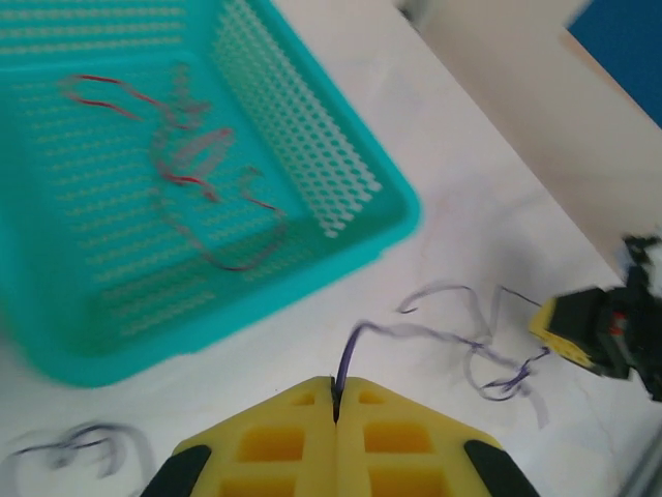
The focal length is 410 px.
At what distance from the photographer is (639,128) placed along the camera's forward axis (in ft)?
1.74

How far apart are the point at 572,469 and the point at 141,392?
37.8cm

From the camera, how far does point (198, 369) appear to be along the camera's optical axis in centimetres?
29.6

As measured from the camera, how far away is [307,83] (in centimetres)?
35.3

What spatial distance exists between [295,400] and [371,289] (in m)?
0.31

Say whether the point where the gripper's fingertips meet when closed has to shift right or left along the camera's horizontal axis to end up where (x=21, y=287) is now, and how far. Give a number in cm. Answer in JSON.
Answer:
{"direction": "left", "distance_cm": 14.5}

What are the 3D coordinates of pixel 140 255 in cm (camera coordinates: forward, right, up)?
(31.5, -14.9, -0.6)

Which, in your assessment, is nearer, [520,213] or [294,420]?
[294,420]

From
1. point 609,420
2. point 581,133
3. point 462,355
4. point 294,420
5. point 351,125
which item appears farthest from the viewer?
point 581,133

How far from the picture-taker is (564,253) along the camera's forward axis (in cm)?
52.1

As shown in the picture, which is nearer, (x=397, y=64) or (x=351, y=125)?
(x=351, y=125)

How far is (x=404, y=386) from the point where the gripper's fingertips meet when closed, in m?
0.28

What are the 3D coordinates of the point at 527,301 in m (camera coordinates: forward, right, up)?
(0.453, 0.219, -0.060)

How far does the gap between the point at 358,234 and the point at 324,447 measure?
28.4 centimetres

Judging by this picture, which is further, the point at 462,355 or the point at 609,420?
the point at 609,420

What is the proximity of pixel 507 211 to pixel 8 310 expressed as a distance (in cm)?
50.7

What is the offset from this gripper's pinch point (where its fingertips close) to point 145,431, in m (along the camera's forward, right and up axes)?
(0.172, -0.124, -0.086)

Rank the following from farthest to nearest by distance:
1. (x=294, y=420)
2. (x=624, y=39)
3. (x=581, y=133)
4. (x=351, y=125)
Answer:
(x=581, y=133) > (x=624, y=39) > (x=351, y=125) > (x=294, y=420)

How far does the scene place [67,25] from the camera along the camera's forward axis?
35.6cm

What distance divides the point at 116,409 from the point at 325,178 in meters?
0.24

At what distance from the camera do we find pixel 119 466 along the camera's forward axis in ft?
0.82

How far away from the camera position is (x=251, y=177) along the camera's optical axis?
0.39m

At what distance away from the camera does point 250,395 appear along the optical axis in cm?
30.0

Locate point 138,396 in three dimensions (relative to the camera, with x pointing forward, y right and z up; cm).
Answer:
(27.4, -13.1, -10.0)

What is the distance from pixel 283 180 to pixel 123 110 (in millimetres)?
161

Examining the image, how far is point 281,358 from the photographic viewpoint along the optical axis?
322 millimetres

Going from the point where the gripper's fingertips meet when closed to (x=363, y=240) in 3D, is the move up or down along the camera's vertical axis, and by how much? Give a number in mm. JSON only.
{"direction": "up", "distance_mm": 40}
